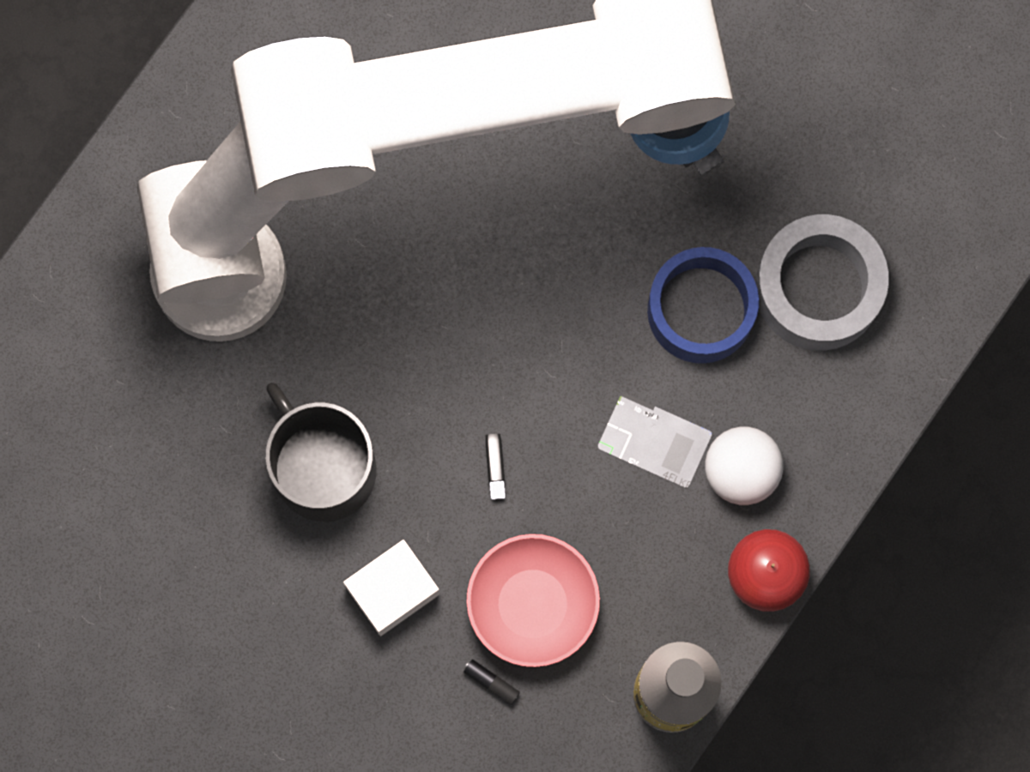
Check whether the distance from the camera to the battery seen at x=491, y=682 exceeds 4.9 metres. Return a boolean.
False

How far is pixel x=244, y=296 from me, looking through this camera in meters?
2.66

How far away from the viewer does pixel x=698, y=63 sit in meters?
2.26

